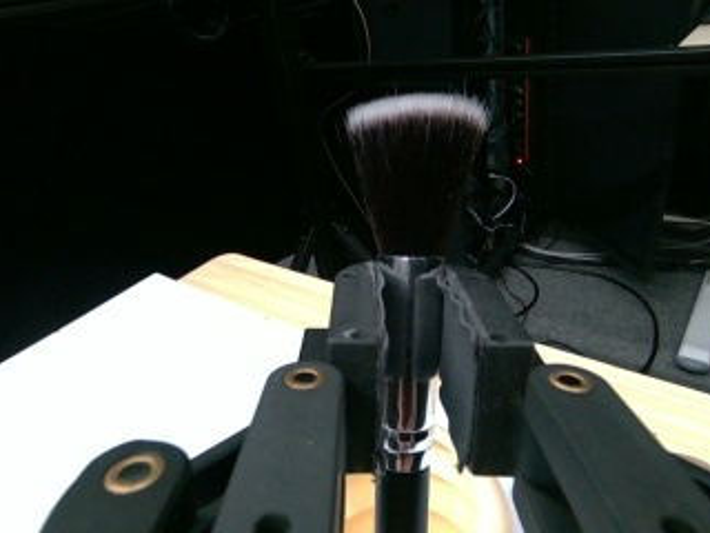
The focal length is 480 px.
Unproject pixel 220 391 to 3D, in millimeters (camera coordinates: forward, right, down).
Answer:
(388, -108, 101)

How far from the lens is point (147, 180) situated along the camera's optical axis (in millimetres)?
1058

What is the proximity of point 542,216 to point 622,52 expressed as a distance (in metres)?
0.921

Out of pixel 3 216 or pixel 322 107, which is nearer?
pixel 3 216

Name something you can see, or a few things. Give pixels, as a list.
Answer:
- brush [416, 167]

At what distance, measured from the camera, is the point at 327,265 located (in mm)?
1484

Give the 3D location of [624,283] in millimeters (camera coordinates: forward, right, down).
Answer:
(1473, 834, 52)

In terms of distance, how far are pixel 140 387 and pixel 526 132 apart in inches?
57.00

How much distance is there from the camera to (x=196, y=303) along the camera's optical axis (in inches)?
20.10

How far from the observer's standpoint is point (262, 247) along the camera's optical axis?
135.8cm

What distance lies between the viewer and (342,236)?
4.878ft

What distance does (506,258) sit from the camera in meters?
1.615

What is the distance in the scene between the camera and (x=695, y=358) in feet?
3.690

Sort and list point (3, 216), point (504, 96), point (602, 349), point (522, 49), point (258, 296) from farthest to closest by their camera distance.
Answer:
point (504, 96), point (522, 49), point (602, 349), point (3, 216), point (258, 296)

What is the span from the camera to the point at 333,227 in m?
1.441

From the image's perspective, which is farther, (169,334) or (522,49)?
(522,49)

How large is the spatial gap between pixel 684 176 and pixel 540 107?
477 millimetres

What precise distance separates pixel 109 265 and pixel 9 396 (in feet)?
2.020
